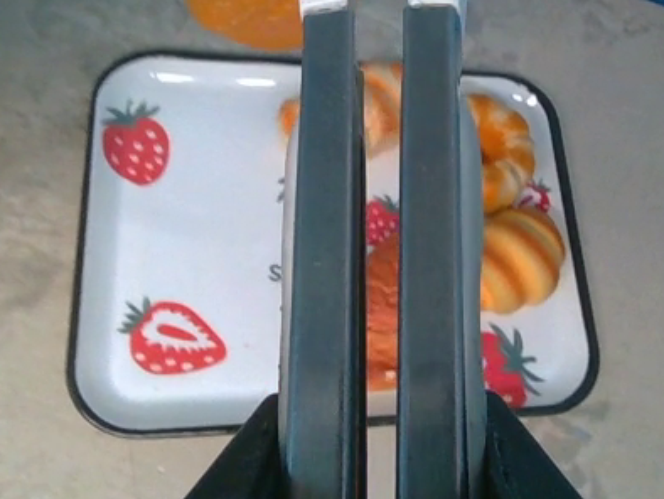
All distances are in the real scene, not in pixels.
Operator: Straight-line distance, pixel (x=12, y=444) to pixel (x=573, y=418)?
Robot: 36.4 cm.
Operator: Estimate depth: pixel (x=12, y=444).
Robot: 40.7 cm.
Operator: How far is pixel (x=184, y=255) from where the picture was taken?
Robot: 45.2 cm.
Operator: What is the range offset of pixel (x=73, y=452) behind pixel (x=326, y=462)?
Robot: 33.6 cm.
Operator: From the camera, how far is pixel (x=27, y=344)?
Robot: 42.3 cm.
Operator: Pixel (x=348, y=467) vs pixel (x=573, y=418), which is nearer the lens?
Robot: Pixel (x=348, y=467).
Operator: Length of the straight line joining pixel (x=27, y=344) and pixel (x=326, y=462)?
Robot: 39.7 cm.
